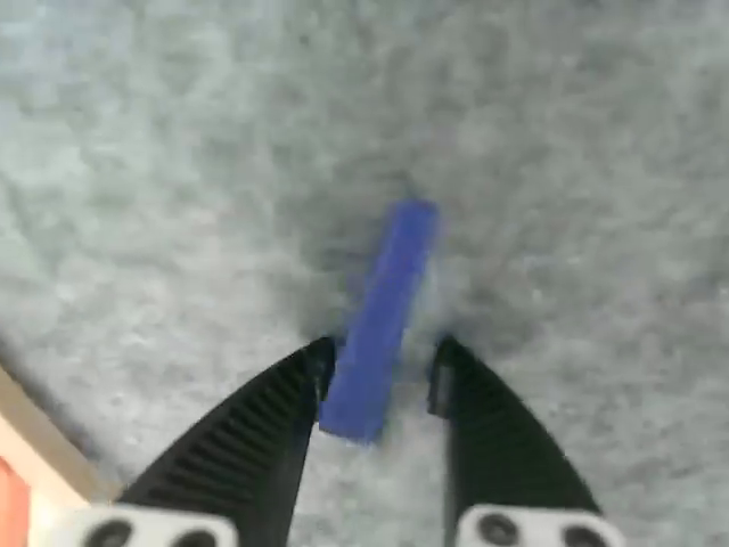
Prompt: Point x=541, y=408 is how far from the camera, in cm? Roughly is fine. Write numbers in words.
Response: Twelve centimetres.

Prompt: Is point x=52, y=94 out past 5 centimetres from the camera? Yes or no?
Response: Yes.

Prompt: Along the viewing direction, how far away is point x=318, y=277, in cm? Roughly is fine. Write numbers in words.
Response: Eleven centimetres.

Prompt: How far are point x=459, y=162 and point x=127, y=236 from each other, in cm? Roughly is fine. Write numbers in words.
Response: Seven centimetres.

Prompt: Please compute the straight-line distance between point x=542, y=317 and point x=52, y=94. Give it in cm. Roughly is fine. Write numbers in words.
Response: Eleven centimetres.

Prompt: Camera distance of point x=127, y=236, in cm? Roughly is fine. Write numbers in words.
Response: Eleven centimetres.

Prompt: How far are point x=541, y=408 and point x=452, y=195 from each other, in cm? Roughly is fine. Write numbers in words.
Response: Six centimetres.

Prompt: Give me the range from the camera to point x=542, y=317. Give it in cm. Roughly is fine. Write numbers in words.
Response: Eleven centimetres.

